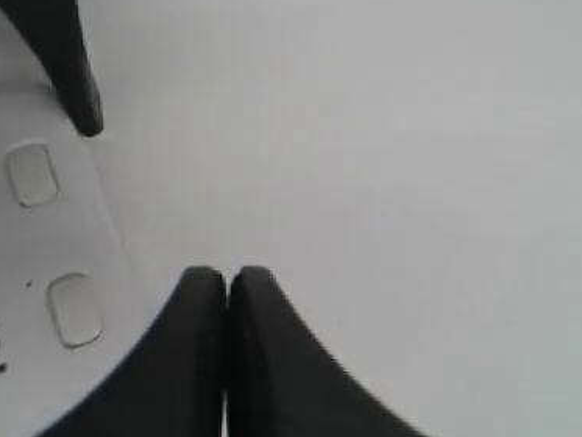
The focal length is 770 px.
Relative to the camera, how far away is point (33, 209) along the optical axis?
0.215 m

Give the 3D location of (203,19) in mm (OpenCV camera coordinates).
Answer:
(-31, -70, 265)

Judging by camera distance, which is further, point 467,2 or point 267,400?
point 467,2

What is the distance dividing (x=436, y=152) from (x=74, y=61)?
12.2 cm

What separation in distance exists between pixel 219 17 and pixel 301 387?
0.673 ft

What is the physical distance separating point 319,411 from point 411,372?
6.64 inches

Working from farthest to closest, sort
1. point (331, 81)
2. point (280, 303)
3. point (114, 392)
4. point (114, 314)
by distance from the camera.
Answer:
point (331, 81), point (114, 314), point (280, 303), point (114, 392)

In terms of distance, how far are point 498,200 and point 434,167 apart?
0.88 inches

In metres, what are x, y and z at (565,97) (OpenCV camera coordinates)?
(0.092, -0.041, 0.269)

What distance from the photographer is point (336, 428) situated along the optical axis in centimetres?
7.5

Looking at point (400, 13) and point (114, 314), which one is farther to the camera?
point (400, 13)

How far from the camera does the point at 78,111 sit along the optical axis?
22.9 cm

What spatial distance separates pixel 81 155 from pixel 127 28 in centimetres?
5.9

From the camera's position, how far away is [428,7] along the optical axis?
0.274 meters

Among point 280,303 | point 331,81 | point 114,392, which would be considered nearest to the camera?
point 114,392

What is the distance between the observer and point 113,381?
0.269 ft

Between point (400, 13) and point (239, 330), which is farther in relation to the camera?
point (400, 13)

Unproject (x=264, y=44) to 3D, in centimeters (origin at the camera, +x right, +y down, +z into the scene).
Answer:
(-0.9, -6.1, 26.5)

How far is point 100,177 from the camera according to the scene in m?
0.247

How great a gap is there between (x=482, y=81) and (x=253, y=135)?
81mm

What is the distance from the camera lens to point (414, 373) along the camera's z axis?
241mm

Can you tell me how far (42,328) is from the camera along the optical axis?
206 mm

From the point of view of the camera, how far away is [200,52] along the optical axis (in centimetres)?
26.2
